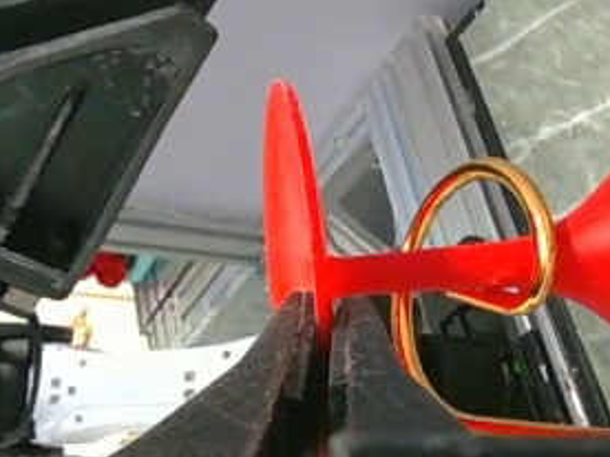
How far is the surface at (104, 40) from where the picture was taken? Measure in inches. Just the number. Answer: 8.6
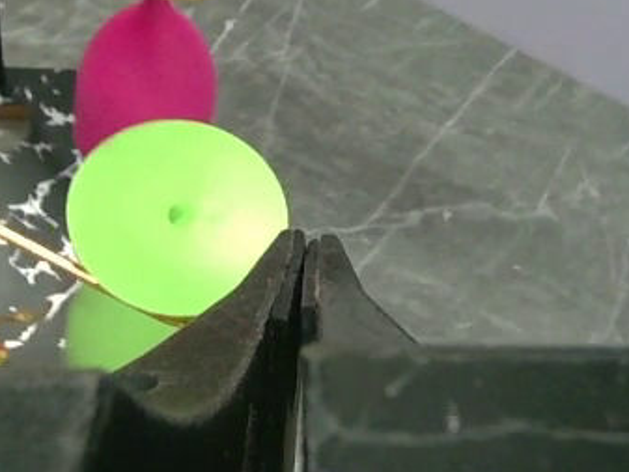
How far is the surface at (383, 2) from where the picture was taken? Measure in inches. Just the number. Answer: 30.3
